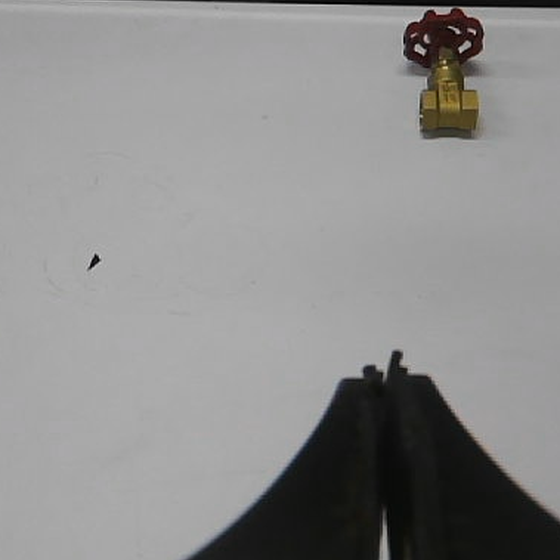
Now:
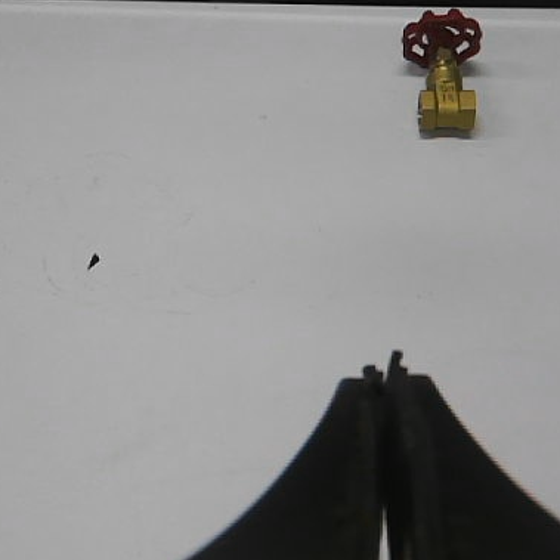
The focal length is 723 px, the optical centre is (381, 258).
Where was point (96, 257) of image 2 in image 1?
[97, 258]
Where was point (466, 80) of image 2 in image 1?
[467, 80]
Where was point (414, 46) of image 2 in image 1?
[416, 46]
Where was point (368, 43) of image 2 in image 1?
[370, 43]
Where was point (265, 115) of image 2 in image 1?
[265, 116]
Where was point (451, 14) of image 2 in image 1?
[453, 13]
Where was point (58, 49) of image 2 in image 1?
[55, 50]
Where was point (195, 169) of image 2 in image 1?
[195, 170]
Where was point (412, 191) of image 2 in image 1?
[415, 192]
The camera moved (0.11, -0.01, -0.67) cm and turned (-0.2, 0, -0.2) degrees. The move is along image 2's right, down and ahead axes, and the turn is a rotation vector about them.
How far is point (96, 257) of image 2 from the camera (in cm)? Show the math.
Match in image 1: (97, 258)
Lens distortion: small
Without the rotation = (97, 258) rotated by (0.2, 0, 0.2) degrees = (97, 254)
Disparity in y = 254 - 257 = -3 px, too small to triangulate
Depth ~ 39.9 cm
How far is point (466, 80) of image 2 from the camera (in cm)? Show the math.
Match in image 1: (467, 80)
Lens distortion: small
Without the rotation = (467, 80) rotated by (0.2, 0, 0.2) degrees = (468, 78)
Disparity in x = 468 - 466 = 2 px, too small to triangulate
Depth ~ 49.4 cm
